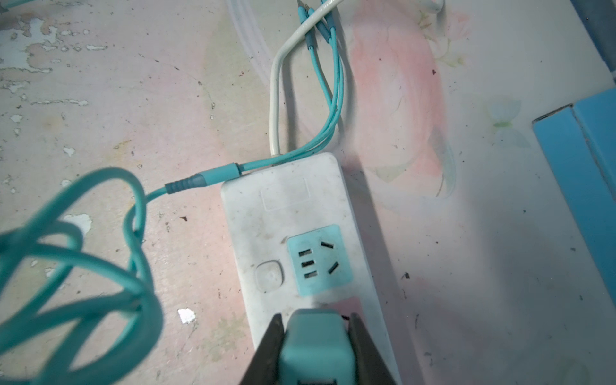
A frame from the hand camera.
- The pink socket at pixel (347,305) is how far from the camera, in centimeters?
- The camera is 12.6 cm from the pink socket at pixel (347,305).
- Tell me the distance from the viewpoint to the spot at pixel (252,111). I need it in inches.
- Somewhere near 6.9 in.
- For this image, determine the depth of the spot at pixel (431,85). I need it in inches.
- I'd estimate 7.2 in.
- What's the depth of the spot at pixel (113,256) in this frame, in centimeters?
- The camera is 15.5 cm from the spot at pixel (113,256).
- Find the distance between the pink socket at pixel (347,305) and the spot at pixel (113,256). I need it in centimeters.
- approx 16.8 cm
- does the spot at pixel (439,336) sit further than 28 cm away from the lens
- No.
